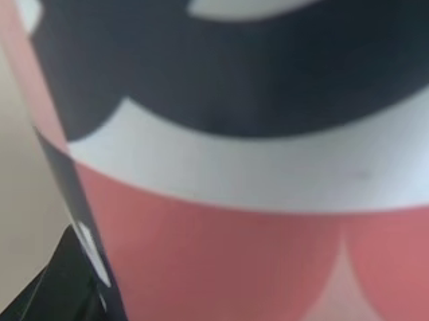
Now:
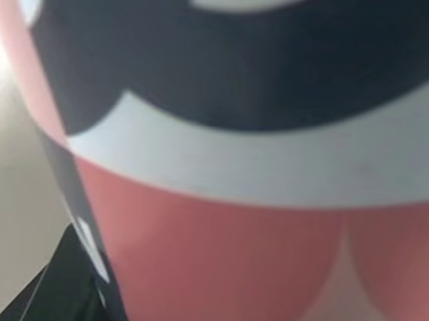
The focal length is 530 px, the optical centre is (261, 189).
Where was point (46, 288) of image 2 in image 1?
on the gripper
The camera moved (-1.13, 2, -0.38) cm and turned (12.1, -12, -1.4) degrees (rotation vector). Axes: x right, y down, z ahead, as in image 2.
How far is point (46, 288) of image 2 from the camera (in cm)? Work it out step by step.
Same point in image 1: it moves with the camera, so can't triangulate
Depth: about 6.5 cm
